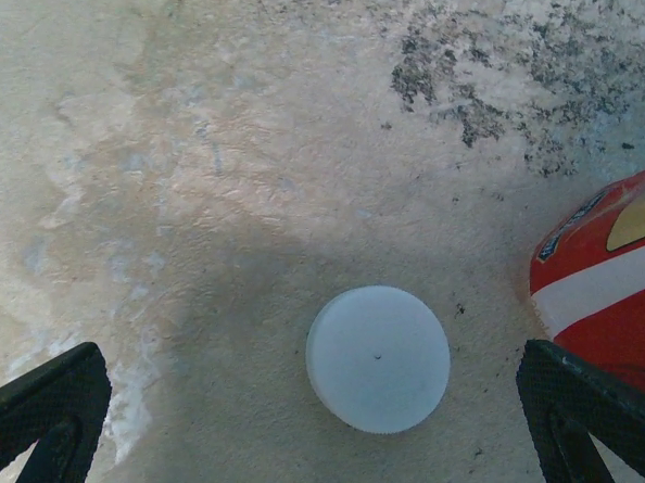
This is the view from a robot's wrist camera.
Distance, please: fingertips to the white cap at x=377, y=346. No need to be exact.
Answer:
Roughly 0.03 meters.
